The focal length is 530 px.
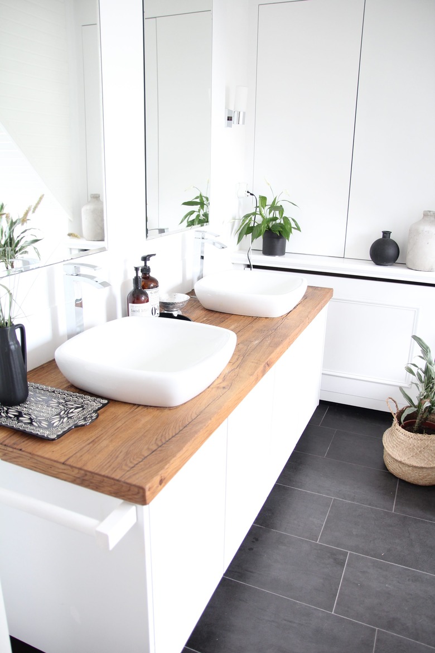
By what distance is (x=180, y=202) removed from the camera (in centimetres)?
221

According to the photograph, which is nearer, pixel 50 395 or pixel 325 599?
pixel 50 395

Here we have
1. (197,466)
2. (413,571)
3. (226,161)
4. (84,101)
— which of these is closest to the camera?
(197,466)

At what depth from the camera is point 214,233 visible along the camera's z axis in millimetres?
2471

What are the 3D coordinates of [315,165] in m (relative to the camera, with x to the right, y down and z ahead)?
(0.54, -0.87, 2.88)

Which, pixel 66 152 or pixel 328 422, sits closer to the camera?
pixel 66 152

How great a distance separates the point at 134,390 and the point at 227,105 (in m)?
1.85

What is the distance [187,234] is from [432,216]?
1.22m

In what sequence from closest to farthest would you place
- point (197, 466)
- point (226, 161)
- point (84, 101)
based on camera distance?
1. point (197, 466)
2. point (84, 101)
3. point (226, 161)

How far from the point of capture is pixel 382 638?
1.57 metres

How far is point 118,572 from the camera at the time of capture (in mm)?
1140

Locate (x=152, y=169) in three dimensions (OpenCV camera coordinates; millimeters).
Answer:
(-239, -576, 1949)

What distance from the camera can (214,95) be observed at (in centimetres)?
241

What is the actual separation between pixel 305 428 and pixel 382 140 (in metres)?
1.54

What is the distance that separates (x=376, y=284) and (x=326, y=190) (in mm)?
595

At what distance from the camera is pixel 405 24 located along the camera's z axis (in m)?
2.54

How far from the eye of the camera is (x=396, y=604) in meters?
1.69

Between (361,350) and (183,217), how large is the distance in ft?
4.07

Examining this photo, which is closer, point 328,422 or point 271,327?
point 271,327

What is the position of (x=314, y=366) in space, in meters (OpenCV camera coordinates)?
(0.47, 0.19, 2.57)

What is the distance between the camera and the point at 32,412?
1.23 metres

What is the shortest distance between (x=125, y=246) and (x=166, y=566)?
108cm

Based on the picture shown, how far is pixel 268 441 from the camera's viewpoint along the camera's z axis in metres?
1.90
